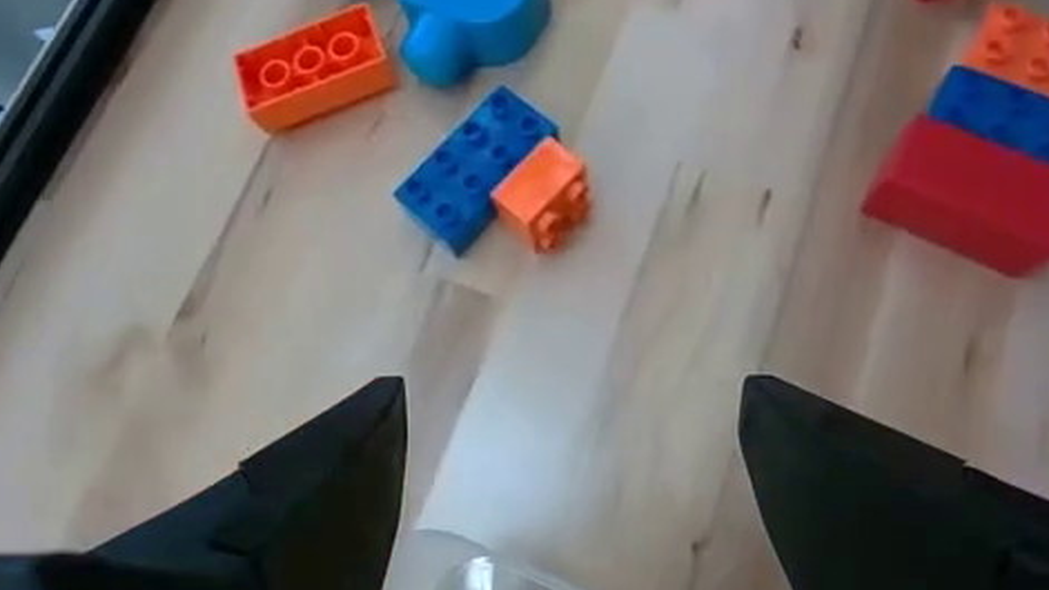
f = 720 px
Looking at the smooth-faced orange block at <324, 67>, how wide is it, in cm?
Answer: 3.9 centimeters
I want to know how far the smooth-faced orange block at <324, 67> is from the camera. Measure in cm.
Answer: 30.8 centimeters
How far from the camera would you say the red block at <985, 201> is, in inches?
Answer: 9.6 inches
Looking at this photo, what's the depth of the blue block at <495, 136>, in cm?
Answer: 28.7 centimeters
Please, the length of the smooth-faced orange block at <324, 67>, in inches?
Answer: 2.5 inches
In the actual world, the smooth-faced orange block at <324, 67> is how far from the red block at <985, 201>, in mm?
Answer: 258 millimeters
